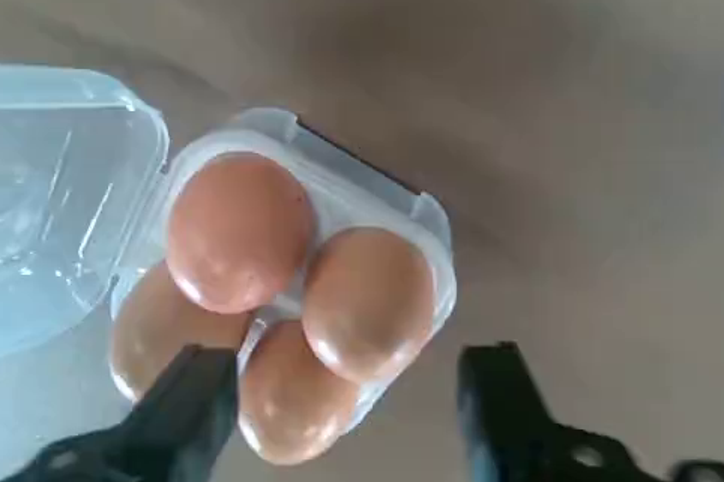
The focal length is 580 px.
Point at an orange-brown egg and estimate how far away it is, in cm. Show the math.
Pixel: (296, 404)
Opposite edges: (250, 357), (330, 445)
Size in the image = √((330 − 250)² + (445 − 357)²) = 119 px
Physical size ≈ 4.1 cm
Distance from the camera = focal length × physical size ÷ size in the image = 580 × 4.1 ÷ 119 = 20.0 cm
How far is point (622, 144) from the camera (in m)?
0.199
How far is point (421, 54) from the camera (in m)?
0.193
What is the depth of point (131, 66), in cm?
20.6
